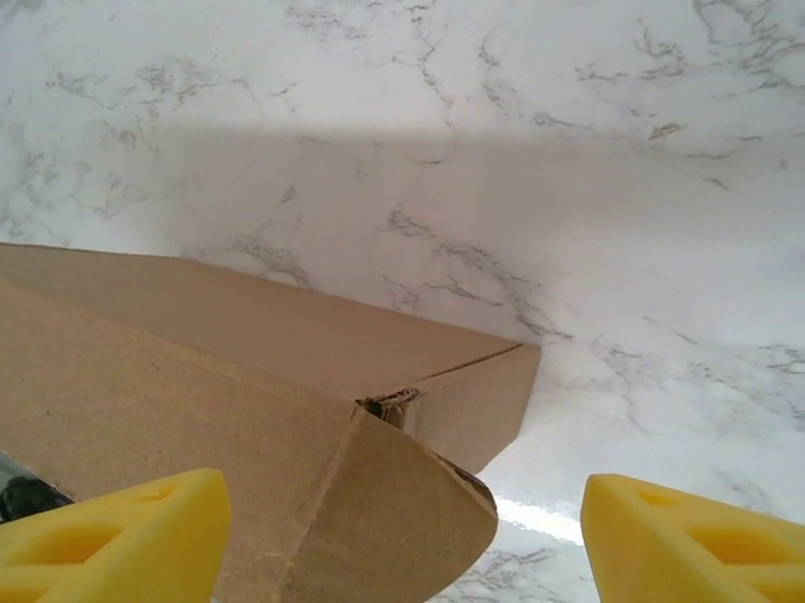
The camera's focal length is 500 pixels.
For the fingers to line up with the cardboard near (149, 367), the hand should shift 76 mm left.
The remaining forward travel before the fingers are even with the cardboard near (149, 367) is 54 mm.
